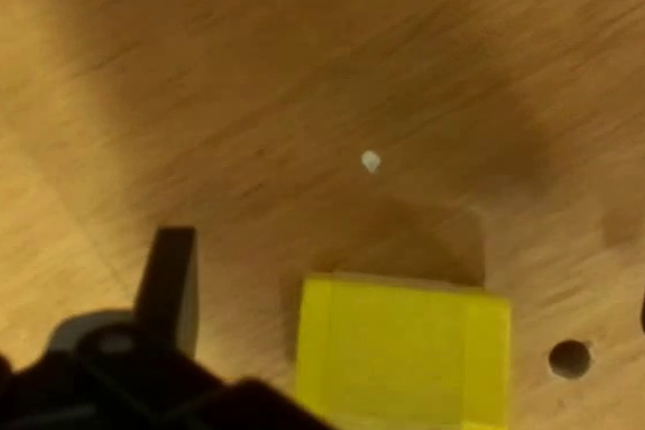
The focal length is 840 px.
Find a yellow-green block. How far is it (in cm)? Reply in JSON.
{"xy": [400, 340], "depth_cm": 15.8}
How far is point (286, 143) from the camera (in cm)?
18.4
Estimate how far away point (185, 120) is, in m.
0.18
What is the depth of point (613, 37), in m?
0.17
